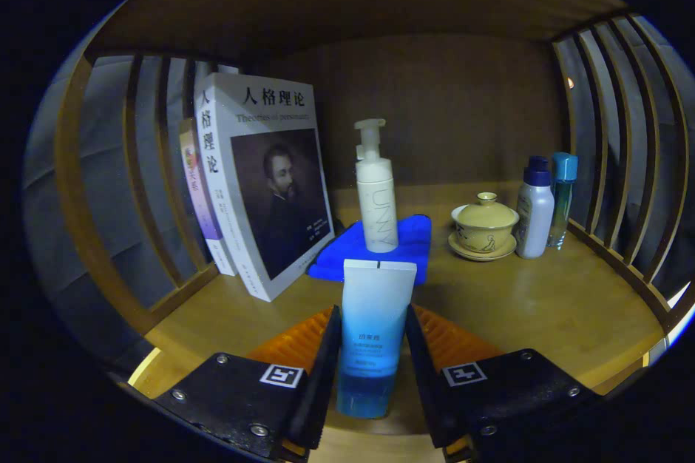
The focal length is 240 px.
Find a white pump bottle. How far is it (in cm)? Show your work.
Position in the image: (375, 188)
Edges: (356, 187), (393, 183)
Span in pixels = √((393 − 356)² + (187 − 183)²) = 37 px
True span ≈ 4.1 cm
Distance from the camera = focal length × true span ÷ span in pixels = 240 × 4.1 ÷ 37 = 26.6 cm
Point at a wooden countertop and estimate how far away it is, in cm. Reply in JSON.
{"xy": [542, 307], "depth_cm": 17.1}
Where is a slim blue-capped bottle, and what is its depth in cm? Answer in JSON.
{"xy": [563, 197], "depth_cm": 23.4}
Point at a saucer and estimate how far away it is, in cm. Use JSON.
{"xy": [484, 257], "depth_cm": 24.9}
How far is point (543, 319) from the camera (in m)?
0.16
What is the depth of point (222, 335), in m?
0.17
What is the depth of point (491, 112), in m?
0.30
